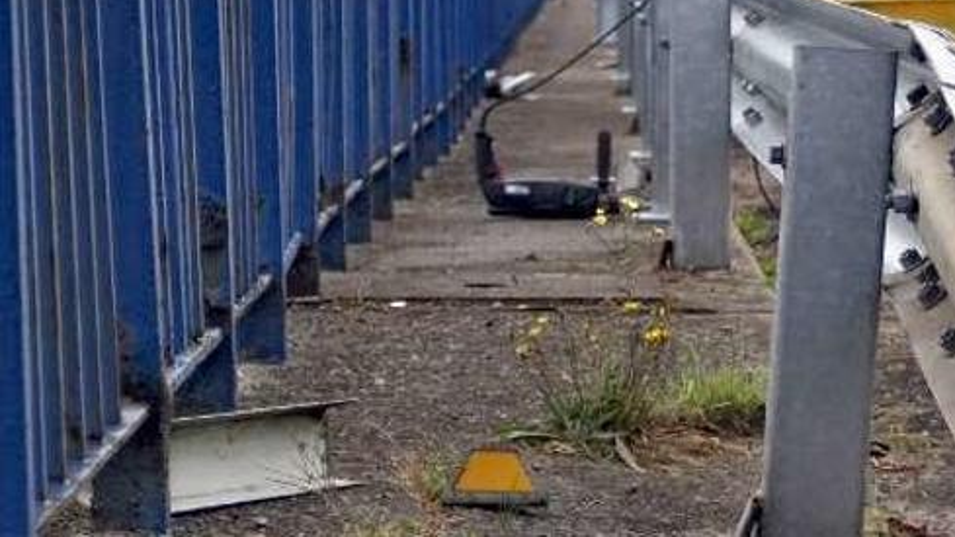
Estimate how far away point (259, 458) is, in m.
5.738
